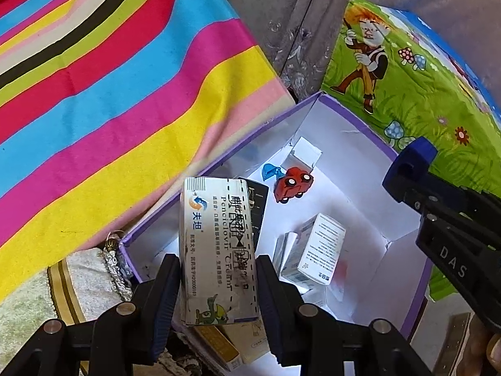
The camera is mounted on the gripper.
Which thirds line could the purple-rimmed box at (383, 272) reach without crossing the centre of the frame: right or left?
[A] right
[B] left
A

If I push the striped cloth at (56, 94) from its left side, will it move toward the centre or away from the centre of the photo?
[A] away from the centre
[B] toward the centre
B

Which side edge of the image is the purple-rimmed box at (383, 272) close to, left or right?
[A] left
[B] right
B

